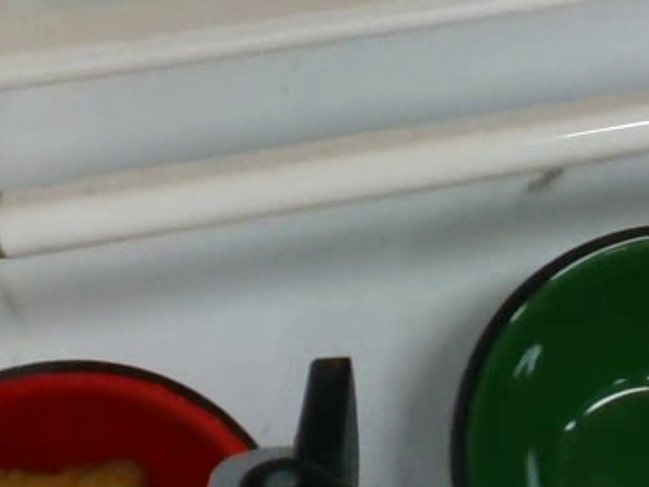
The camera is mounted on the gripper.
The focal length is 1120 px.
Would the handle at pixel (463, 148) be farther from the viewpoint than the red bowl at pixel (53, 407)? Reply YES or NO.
NO

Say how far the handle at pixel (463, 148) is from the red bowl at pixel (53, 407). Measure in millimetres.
155 millimetres

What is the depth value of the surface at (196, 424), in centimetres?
35.6 centimetres

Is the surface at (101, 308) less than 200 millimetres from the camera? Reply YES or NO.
NO

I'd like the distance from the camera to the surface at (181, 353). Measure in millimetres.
440 millimetres

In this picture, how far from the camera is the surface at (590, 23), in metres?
0.494 metres

